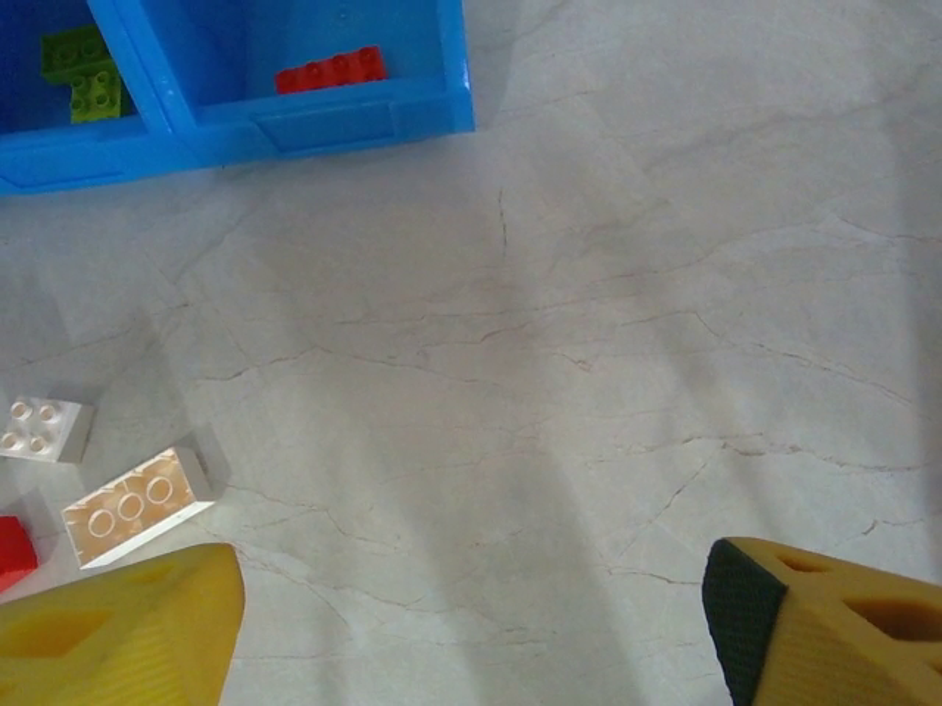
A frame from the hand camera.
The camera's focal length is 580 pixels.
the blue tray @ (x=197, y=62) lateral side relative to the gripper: Left.
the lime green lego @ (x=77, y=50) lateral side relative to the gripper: Left.
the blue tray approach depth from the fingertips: 26.9 cm.
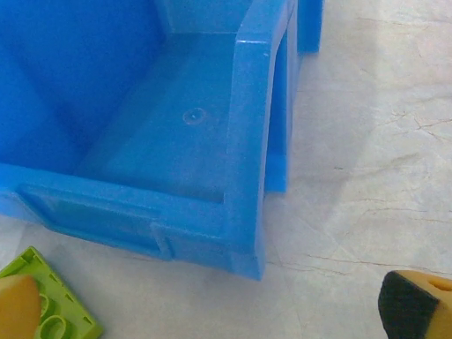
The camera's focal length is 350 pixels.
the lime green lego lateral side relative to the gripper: Left.
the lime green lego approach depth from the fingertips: 3.8 cm.
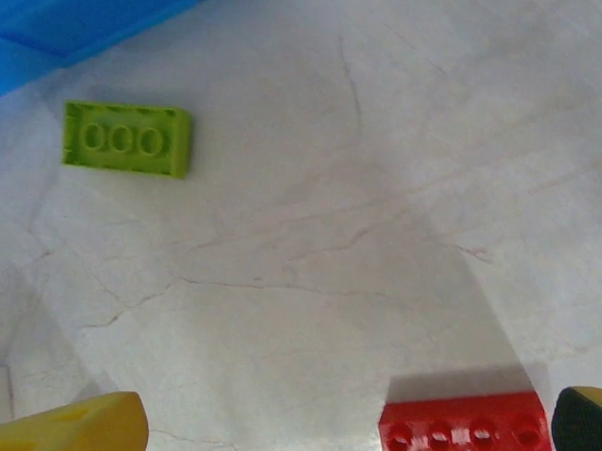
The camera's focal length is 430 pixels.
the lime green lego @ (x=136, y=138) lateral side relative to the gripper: Left.
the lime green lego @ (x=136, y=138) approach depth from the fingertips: 13.7 cm.
